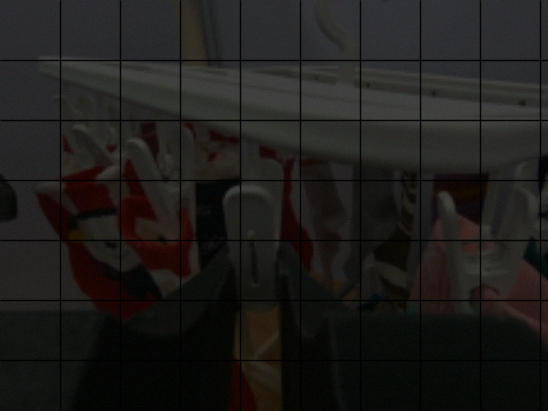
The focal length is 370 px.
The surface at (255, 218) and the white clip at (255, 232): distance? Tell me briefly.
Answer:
Close to 0.5 cm.
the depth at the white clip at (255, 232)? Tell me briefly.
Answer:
Maybe 11.7 cm.
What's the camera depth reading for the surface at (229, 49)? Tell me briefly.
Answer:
I'd say 76.1 cm.
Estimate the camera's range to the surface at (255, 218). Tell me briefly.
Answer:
Around 11.5 cm.
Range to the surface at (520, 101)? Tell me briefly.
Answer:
The depth is 27.3 cm.
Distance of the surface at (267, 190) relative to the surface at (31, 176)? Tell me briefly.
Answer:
My estimate is 64.5 cm.
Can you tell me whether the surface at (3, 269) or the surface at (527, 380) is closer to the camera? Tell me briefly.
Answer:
The surface at (527, 380), by the look of it.
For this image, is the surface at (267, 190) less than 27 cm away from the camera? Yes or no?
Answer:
yes
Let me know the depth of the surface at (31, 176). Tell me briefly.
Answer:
Close to 61.2 cm.
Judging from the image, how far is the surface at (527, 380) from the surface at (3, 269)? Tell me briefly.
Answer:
Just about 75.5 cm.
